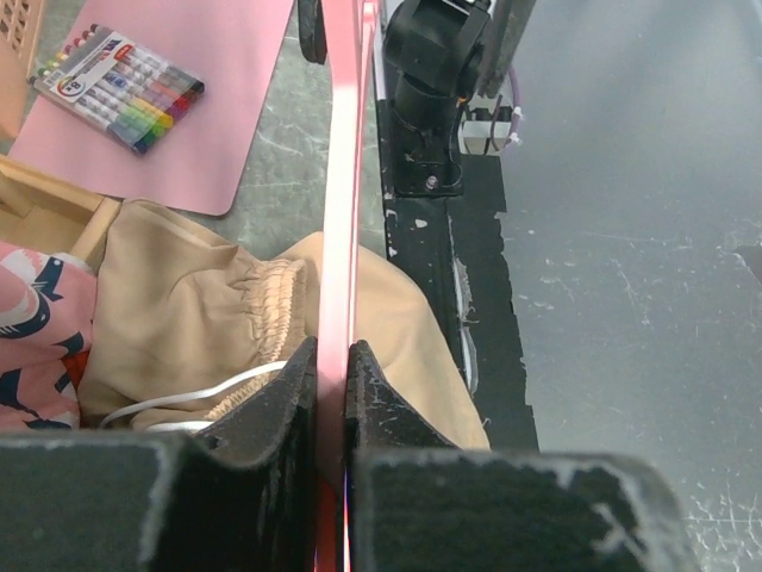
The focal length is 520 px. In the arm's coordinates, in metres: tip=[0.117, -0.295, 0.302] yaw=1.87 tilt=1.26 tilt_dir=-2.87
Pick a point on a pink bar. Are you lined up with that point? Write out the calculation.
Pink bar: at (339, 215)
Going straight down, the gripper lands at: (339, 349)
Offset right in the picture ≈ -0.001 m
Offset up in the picture ≈ 0.022 m
Picture right, in the arm's axes = (cos(yaw), sin(yaw)) = (cos(1.87), sin(1.87)) = (-0.295, 0.956)
Picture up, in the arm's axes = (-sin(yaw), cos(yaw)) = (-0.956, -0.295)
Move = offset right * picture right + offset up * picture up = -0.001 * (-0.295, 0.956) + 0.022 * (-0.956, -0.295) = (-0.021, -0.007) m
Target = tip + move = (0.117, -0.295) + (-0.021, -0.007) = (0.096, -0.302) m
Distance to move = sqrt((-0.021)^2 + (-0.007)^2) = 0.022 m
Lined up (within 0.02 m)? 0.022 >= 0.02, so no
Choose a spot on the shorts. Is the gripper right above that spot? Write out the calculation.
Shorts: at (179, 322)
Going straight down, the gripper lands at: (339, 349)
Offset right in the picture ≈ -0.115 m
Offset up in the picture ≈ 0.082 m
Picture right, in the arm's axes = (cos(yaw), sin(yaw)) = (cos(1.87), sin(1.87)) = (-0.295, 0.956)
Picture up, in the arm's axes = (-sin(yaw), cos(yaw)) = (-0.956, -0.295)
Move = offset right * picture right + offset up * picture up = -0.115 * (-0.295, 0.956) + 0.082 * (-0.956, -0.295) = (-0.044, -0.134) m
Target = tip + move = (0.117, -0.295) + (-0.044, -0.134) = (0.073, -0.429) m
Distance to move = sqrt((-0.044)^2 + (-0.134)^2) = 0.141 m
Lined up (within 0.02 m)? 0.141 >= 0.02, so no
